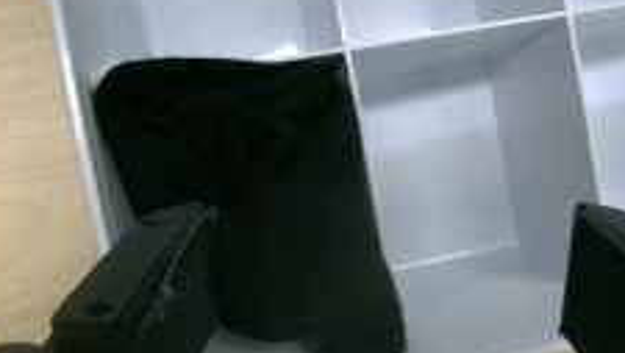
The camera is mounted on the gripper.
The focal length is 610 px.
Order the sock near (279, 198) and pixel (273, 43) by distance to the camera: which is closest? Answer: sock near (279, 198)
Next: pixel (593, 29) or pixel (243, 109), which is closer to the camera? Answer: pixel (243, 109)
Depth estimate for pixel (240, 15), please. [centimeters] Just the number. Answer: 20.2
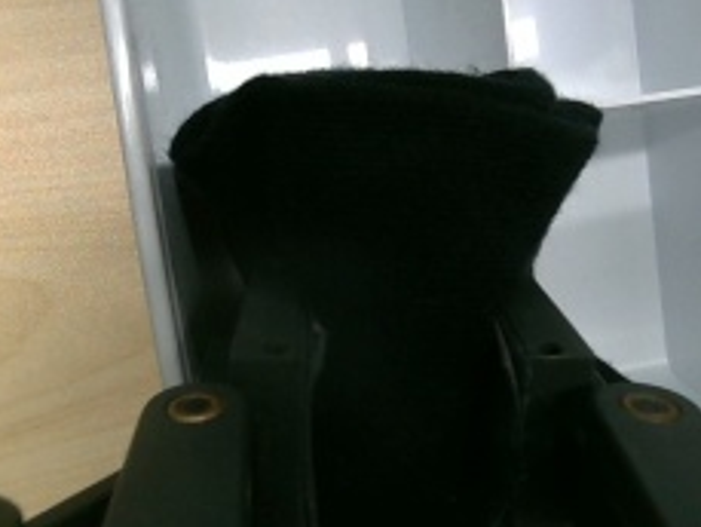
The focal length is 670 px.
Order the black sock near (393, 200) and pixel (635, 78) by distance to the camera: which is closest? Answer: black sock near (393, 200)
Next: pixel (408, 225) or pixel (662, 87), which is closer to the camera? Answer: pixel (408, 225)
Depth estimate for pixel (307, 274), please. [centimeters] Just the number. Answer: 8.8
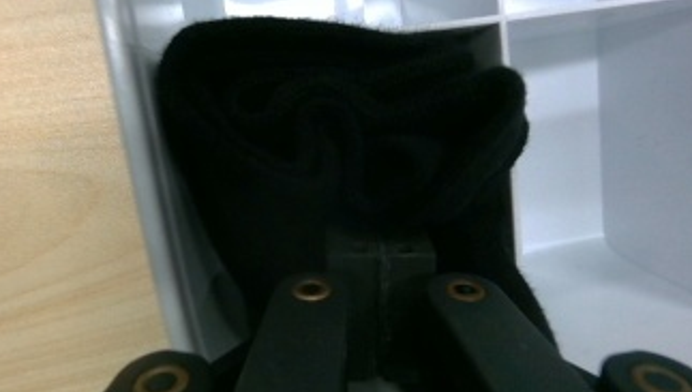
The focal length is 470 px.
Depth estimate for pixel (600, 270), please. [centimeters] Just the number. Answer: 14.8
